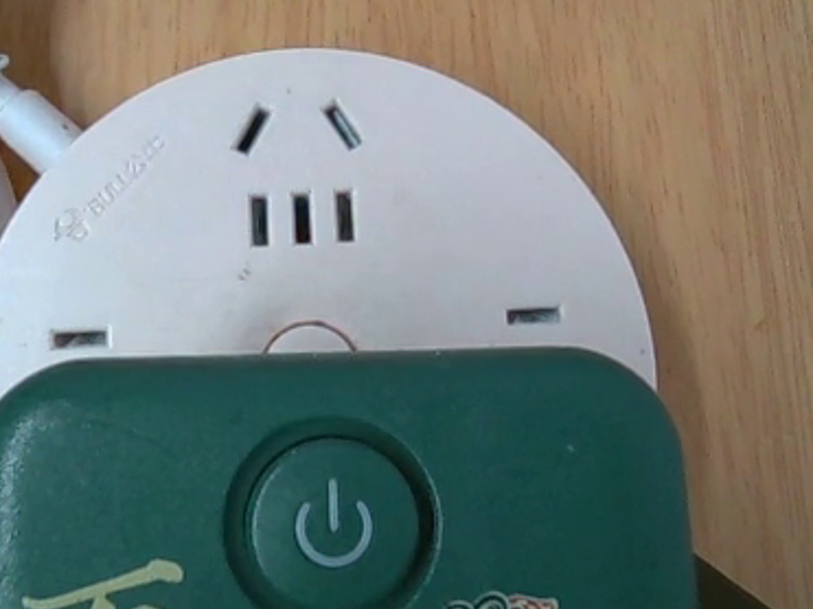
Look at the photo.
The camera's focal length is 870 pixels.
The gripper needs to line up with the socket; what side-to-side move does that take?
0.007 metres to the left.
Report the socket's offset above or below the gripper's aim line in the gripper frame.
0.024 metres up.
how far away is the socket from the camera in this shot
0.130 metres.
